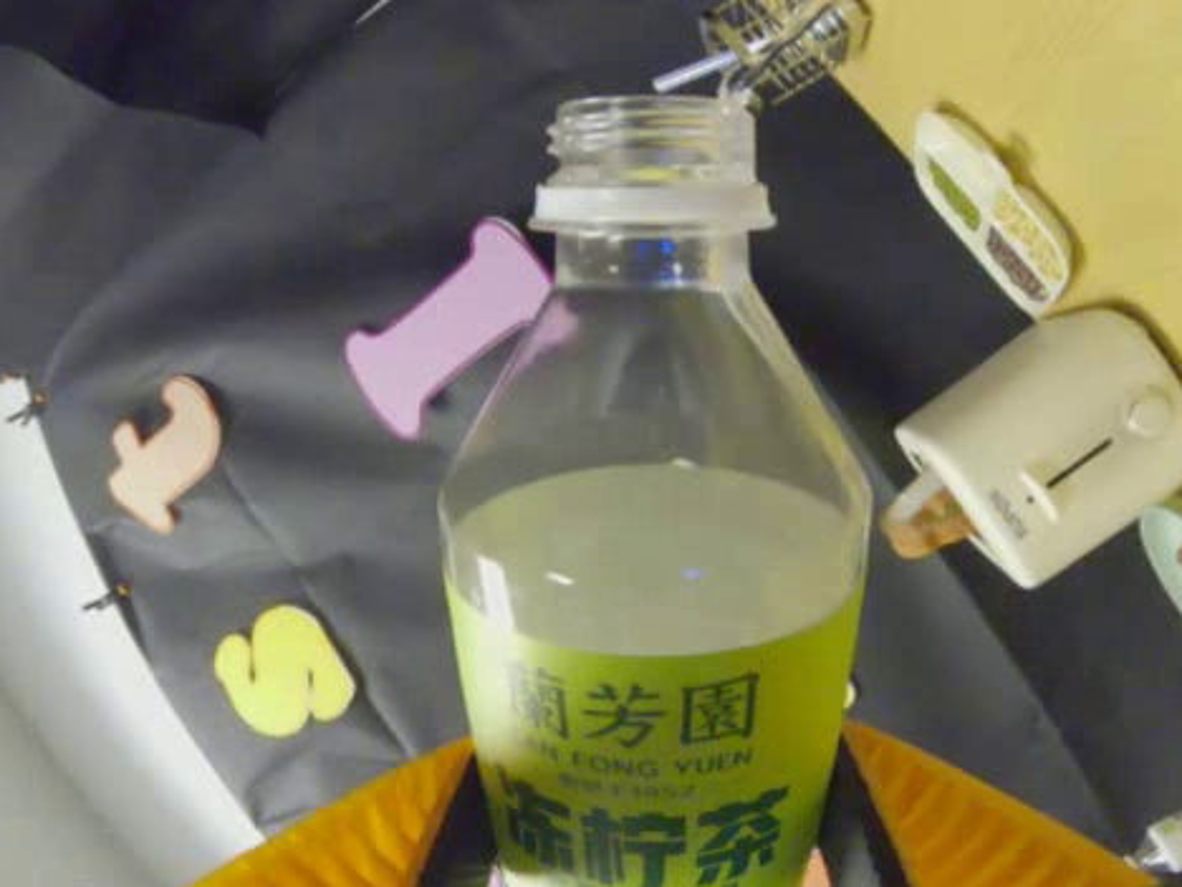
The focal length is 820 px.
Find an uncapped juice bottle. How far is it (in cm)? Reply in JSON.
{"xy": [652, 585], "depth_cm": 9.1}
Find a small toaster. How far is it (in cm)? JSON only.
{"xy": [1051, 440], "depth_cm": 48.7}
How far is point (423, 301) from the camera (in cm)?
95.5
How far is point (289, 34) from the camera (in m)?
0.821
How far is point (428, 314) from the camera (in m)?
0.955
